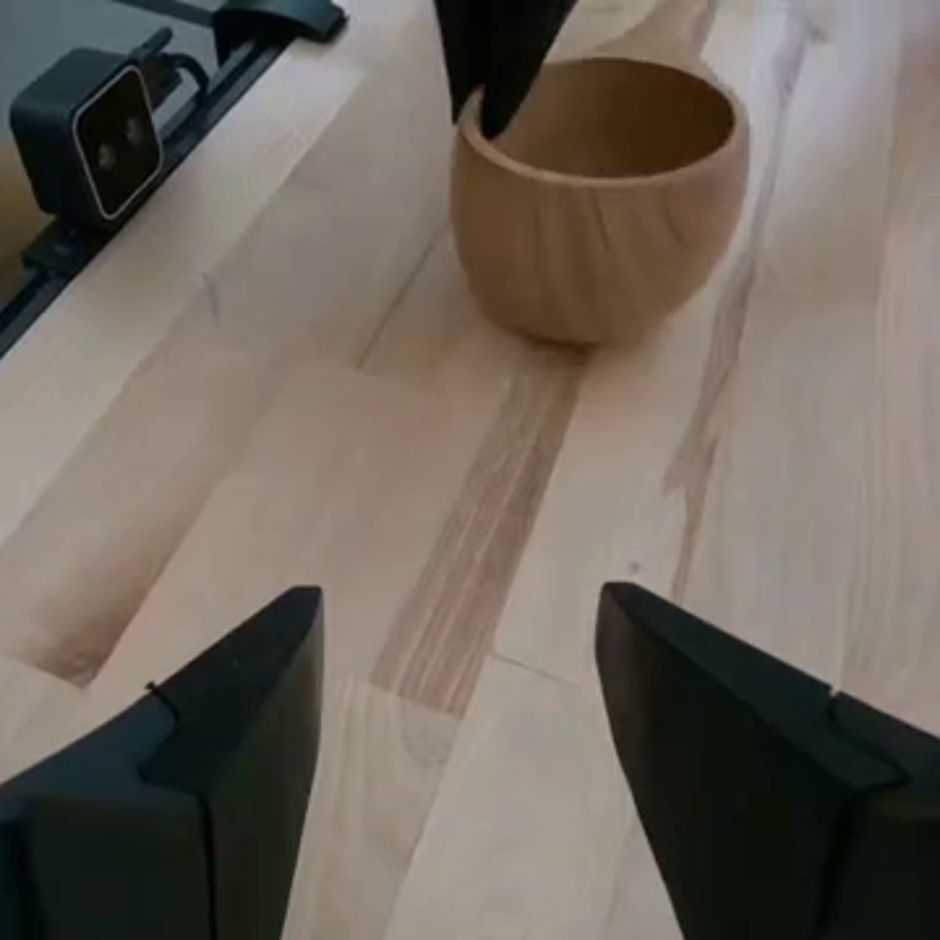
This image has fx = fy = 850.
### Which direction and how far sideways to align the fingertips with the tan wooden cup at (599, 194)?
5.5 cm to the right, roughly.

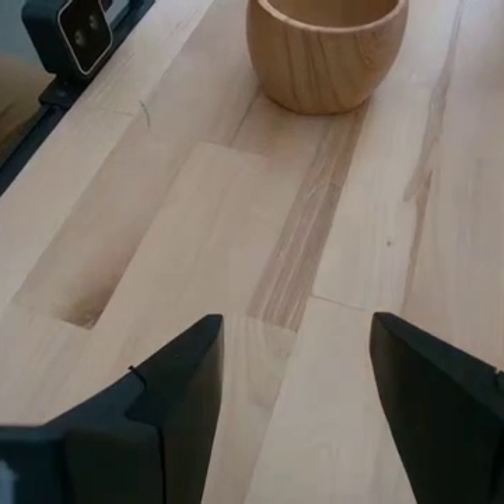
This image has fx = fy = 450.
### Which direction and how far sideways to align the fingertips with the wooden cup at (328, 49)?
2.9 cm to the right, roughly.

